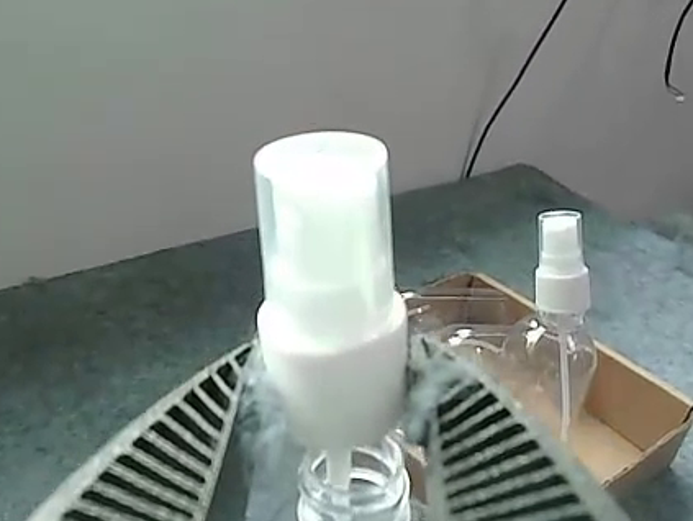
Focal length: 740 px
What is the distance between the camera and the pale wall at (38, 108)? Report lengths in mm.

441 millimeters

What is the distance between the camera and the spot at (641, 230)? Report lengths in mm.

667 millimeters

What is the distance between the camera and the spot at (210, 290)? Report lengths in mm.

506 millimeters

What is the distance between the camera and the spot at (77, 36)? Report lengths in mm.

437 millimeters

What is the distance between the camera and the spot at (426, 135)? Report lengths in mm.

672 millimeters

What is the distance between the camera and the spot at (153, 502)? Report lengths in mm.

94 millimeters

